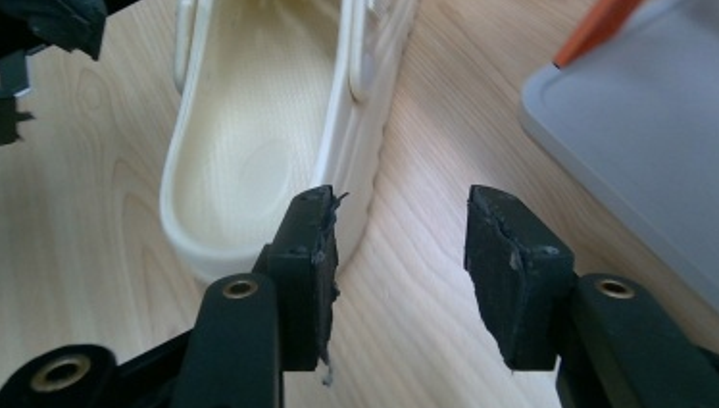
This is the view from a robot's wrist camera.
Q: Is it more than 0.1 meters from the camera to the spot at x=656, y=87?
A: yes
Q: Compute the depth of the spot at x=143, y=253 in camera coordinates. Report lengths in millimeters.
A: 221
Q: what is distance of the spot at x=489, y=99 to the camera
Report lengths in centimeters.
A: 22.6
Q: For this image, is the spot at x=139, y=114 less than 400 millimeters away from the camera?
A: yes
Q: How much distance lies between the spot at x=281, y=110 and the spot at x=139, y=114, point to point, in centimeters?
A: 11.5
